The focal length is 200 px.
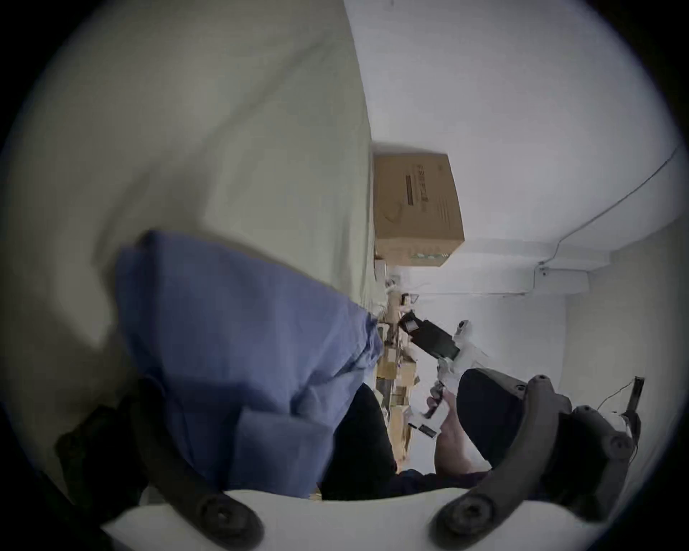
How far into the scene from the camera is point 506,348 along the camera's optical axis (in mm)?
2985

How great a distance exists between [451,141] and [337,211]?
113.3 cm

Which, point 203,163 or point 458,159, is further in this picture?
point 458,159

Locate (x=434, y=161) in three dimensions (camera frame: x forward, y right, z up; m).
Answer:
(1.060, 0.552, 0.709)

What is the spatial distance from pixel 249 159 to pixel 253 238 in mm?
47

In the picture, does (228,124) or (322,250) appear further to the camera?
(322,250)

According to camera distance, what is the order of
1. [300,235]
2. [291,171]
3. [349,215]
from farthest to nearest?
[349,215] > [300,235] > [291,171]

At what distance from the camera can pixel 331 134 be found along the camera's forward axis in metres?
0.255

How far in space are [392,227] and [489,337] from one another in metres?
3.531

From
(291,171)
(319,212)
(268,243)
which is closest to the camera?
(268,243)

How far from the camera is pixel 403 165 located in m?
1.090

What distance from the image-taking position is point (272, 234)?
133 millimetres

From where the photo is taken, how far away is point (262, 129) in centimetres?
10.4

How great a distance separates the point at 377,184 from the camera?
108.7cm

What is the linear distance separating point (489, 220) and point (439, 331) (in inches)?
76.48

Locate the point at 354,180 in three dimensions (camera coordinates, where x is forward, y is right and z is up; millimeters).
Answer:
(448, 23, 227)

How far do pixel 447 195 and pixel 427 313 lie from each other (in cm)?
281.1

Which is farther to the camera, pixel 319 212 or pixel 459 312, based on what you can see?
pixel 459 312

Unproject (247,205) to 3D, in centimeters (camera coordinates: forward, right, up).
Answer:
(10.3, -5.5, 4.0)

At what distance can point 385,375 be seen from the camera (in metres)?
1.761

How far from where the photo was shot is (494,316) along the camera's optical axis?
318.4cm

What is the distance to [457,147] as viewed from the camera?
963 millimetres

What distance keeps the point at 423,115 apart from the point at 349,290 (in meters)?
1.026
